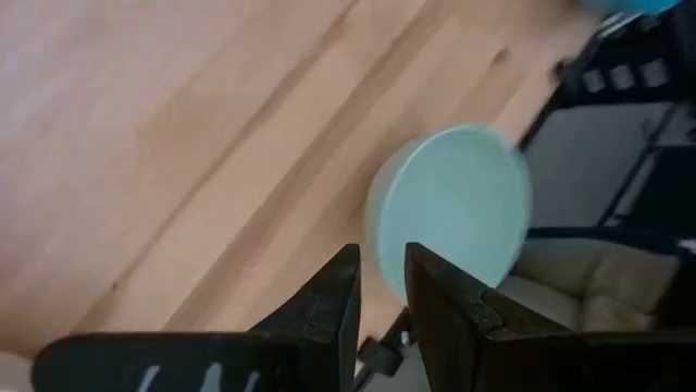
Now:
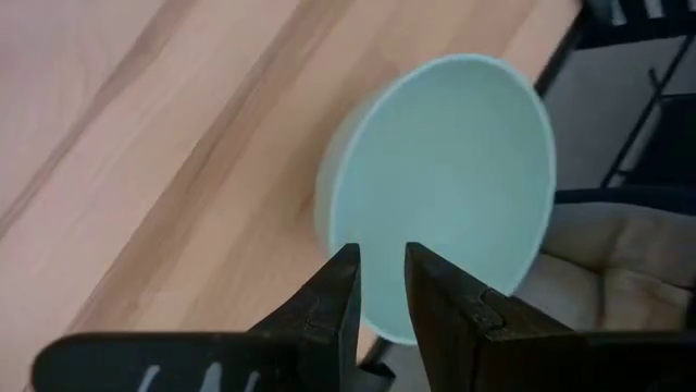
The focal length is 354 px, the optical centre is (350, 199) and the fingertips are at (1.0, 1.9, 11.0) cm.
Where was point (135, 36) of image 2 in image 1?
[264, 99]
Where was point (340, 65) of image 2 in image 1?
[385, 120]
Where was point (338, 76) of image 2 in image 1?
[383, 128]
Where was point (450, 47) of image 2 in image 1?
[458, 113]
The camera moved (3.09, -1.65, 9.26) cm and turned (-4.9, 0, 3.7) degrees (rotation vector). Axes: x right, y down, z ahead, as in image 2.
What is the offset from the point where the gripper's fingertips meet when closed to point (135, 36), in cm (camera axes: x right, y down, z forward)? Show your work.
Same point in image 1: (264, 99)
Lens distortion: small
With the camera's turn undone = (264, 99) rotated by (4.9, 0, -3.7) degrees = (254, 71)
Disparity in x = 254 − 135 = 119 px
Pixels from centre = 254 − 350 = -96 px
Depth = (focal length × move right − pixels from centre × move ahead) ÷ disparity = (354 × 3.09 − (-96) × 9.26) ÷ 119 = (1093.86 − (-888.96)) ÷ 119 = 1982.82 ÷ 119 = 16.7 cm
Right of the camera ≈ -10.4 cm
Down from the camera ≈ -7.8 cm
From the fingertips = (right, down, depth) − fingertips = (-10.4, -7.8, 16.7) − (1.0, 1.9, 11.0) = (-11.4, -9.7, 5.7) cm
Between the fingers? no
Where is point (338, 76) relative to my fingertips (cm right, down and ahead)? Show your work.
Same point in image 1: (383, 128)
Lens distortion: small
With the camera's turn undone = (383, 128) rotated by (4.9, 0, -3.7) degrees = (378, 94)
Disparity in x = 378 − 338 = 40 px
Pixels from centre = 378 − 350 = 28 px
Depth = (focal length × move right − pixels from centre × move ahead) ÷ disparity = (354 × 3.09 − 28 × 9.26) ÷ 40 = (1093.86 − 259.28) ÷ 40 = 834.58 ÷ 40 = 20.9 cm
Right of the camera = (x − centre x) × depth ÷ focal length = (338 − 350) × 20.9 ÷ 354 = -0.7 cm
Down from the camera = (y − centre y) × depth ÷ focal length = (76 − 199) × 20.9 ÷ 354 = -7.3 cm
From the fingertips = (right, down, depth) − fingertips = (-0.7, -7.3, 20.9) − (1.0, 1.9, 11.0) = (-1.7, -9.2, 9.9) cm
Between the fingers? no
